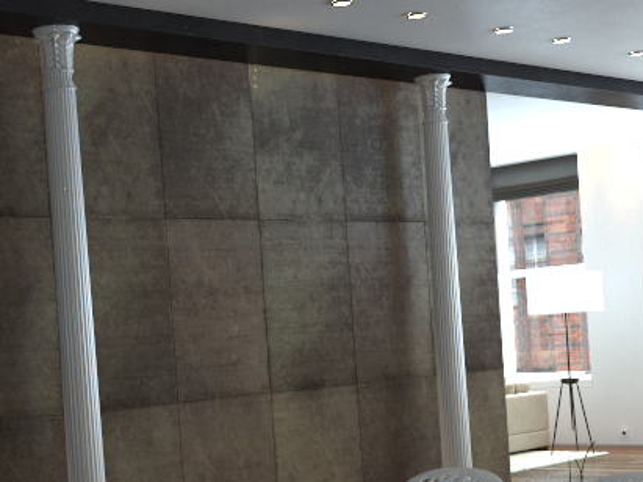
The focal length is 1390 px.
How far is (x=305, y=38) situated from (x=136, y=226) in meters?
1.45

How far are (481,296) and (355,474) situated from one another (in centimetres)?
175

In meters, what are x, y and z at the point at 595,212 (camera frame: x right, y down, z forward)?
(2.73, -0.27, 14.27)

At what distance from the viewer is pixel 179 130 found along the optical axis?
25.1 ft

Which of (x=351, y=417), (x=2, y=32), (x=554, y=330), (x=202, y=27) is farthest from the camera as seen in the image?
(x=554, y=330)

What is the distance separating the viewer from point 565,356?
48.8 feet

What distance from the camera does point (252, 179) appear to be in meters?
8.04

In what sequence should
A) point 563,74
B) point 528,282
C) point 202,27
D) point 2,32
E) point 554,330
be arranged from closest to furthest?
point 2,32
point 202,27
point 563,74
point 528,282
point 554,330

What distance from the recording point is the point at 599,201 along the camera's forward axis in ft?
46.7

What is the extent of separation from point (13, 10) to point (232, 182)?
1922mm

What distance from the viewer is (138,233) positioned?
7370 mm

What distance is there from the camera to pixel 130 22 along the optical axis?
6912 mm

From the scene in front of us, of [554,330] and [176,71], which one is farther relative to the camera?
[554,330]

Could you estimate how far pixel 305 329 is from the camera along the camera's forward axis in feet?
27.1

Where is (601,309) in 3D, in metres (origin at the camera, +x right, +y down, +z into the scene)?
(2.61, 0.65, 13.27)

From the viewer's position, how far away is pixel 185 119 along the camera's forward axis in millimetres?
7705

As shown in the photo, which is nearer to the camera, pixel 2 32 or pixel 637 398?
pixel 2 32

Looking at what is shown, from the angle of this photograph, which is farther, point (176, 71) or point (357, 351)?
point (357, 351)

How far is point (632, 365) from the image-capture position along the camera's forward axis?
14.0 metres

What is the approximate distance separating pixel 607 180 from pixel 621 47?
5199 mm

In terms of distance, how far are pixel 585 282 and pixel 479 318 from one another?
3879 mm

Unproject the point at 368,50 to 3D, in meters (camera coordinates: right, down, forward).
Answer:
(0.26, -1.10, 8.24)

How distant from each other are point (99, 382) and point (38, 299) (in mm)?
562
